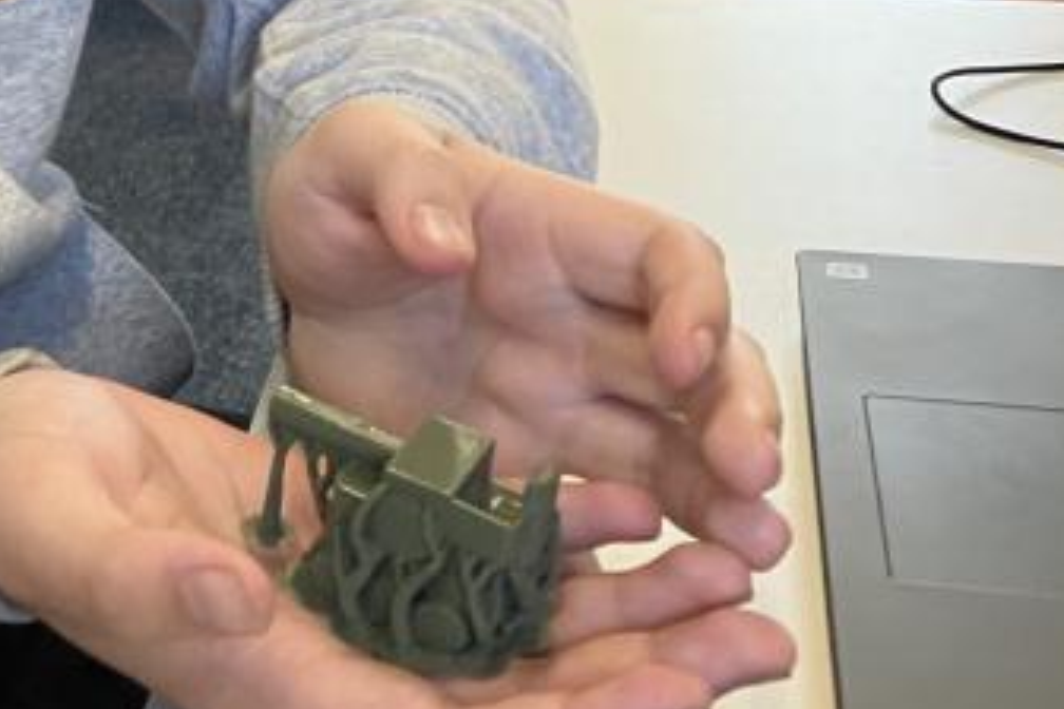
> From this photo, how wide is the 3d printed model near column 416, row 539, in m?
about 0.052m
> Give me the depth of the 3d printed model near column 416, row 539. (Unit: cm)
about 65.3cm
